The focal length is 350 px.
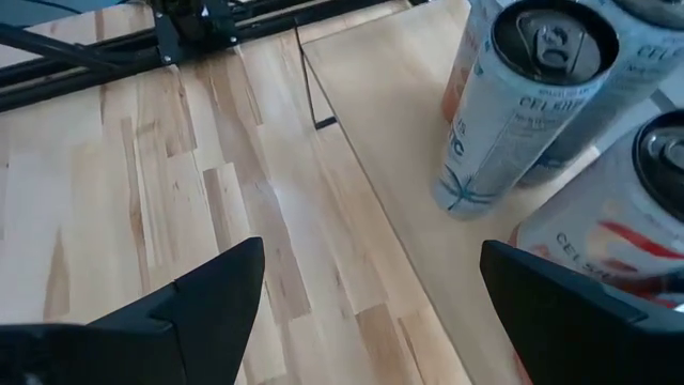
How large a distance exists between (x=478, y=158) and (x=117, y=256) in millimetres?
446

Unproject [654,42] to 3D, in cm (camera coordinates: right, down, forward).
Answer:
(14.2, -7.0, 15.9)

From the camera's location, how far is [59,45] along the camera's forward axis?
49.0 cm

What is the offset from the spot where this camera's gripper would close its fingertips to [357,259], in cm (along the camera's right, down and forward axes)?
(0.0, 6.2, 31.3)

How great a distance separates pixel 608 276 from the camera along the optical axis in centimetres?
16.5

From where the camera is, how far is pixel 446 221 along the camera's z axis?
282mm

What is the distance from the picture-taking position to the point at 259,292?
99mm

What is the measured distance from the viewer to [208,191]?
46.8 centimetres

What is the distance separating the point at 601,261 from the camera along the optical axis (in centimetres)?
16.0

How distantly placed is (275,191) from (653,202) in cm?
40.0

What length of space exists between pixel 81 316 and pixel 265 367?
0.757ft

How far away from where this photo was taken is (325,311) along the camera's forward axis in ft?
1.304

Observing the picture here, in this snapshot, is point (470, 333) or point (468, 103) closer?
point (468, 103)

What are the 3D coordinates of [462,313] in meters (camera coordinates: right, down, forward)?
(0.083, 0.088, 0.252)

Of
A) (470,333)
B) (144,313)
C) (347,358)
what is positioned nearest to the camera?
(144,313)

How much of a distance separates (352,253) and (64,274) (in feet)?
1.177

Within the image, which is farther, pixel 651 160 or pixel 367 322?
pixel 367 322

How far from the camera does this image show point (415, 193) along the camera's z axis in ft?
0.964

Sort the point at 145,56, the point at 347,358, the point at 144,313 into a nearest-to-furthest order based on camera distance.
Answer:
the point at 144,313 < the point at 347,358 < the point at 145,56

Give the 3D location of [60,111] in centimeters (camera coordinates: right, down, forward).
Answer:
(-45.3, -12.7, 53.7)

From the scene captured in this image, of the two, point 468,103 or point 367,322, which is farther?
point 367,322

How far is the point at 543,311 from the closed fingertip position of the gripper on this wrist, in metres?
0.047

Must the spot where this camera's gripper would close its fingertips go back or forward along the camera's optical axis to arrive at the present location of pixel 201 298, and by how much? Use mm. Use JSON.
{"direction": "back", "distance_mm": 41}

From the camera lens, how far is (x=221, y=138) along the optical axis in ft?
1.658

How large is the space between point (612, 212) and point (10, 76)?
787 mm

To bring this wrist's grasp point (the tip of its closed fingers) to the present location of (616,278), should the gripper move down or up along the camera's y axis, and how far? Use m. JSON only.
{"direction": "down", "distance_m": 0.023}

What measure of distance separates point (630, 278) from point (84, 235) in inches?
21.87
